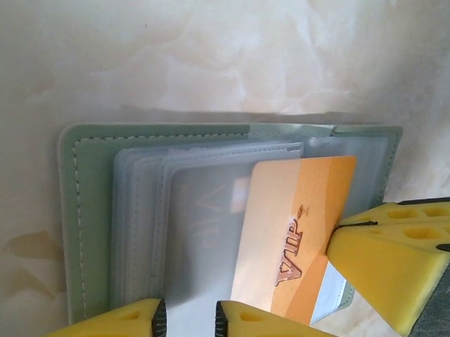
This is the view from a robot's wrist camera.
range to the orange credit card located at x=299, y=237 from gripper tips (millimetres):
54
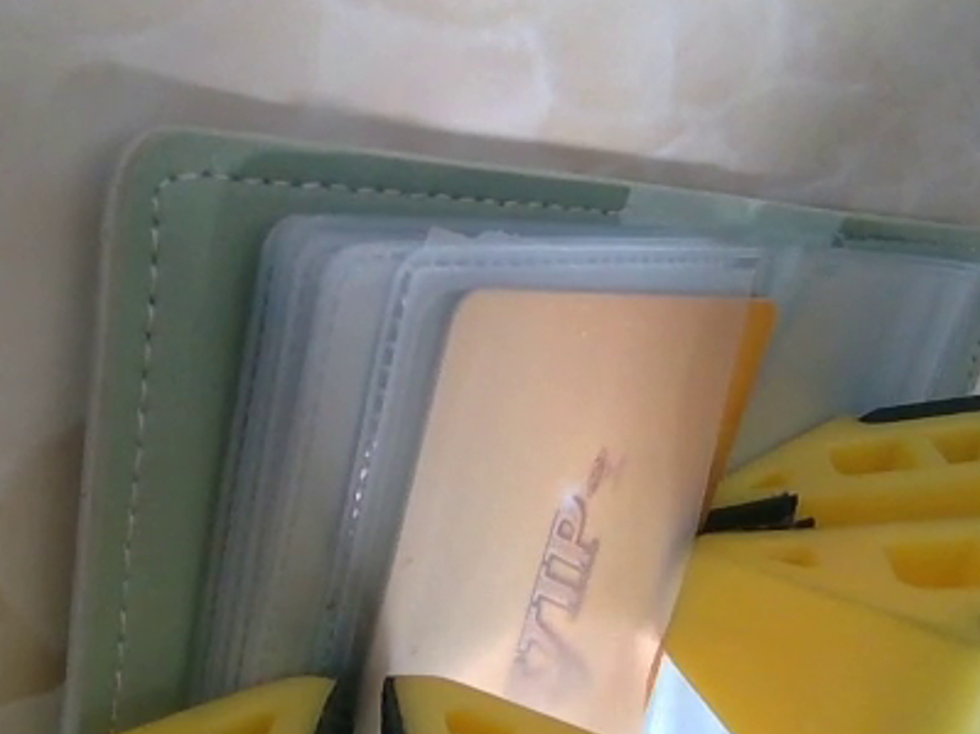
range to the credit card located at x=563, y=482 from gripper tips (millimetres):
33
